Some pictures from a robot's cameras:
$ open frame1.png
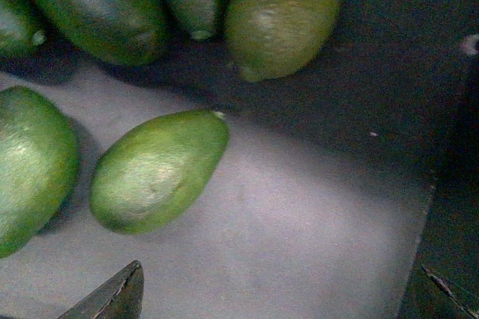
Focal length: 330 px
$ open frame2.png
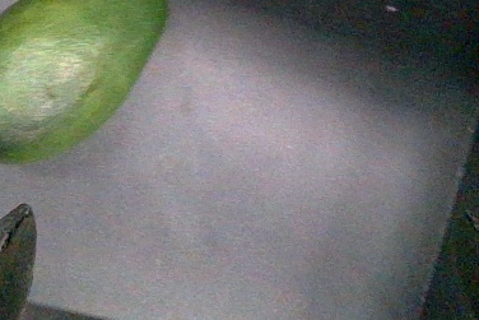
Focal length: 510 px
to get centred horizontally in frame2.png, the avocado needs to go right.
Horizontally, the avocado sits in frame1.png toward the left.
